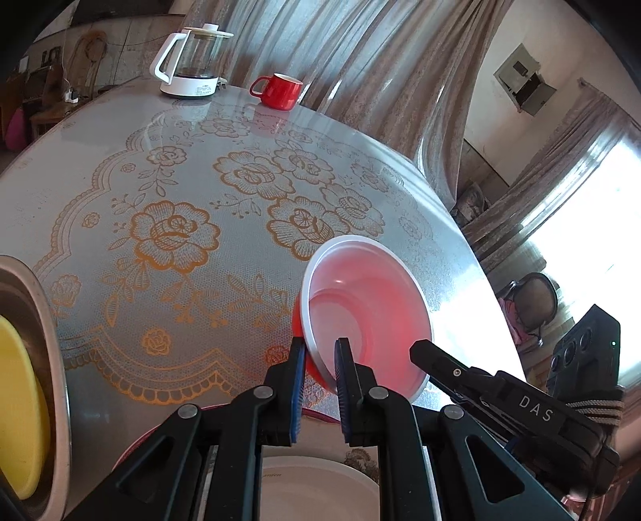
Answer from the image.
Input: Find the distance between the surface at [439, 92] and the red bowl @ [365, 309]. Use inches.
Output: 69.8
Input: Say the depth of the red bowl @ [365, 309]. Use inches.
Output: 7.7
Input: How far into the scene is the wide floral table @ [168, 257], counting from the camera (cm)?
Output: 18.0
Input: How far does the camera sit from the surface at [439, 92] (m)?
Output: 1.145
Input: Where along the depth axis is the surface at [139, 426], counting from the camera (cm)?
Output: 10.4
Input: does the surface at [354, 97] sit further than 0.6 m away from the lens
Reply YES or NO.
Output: YES
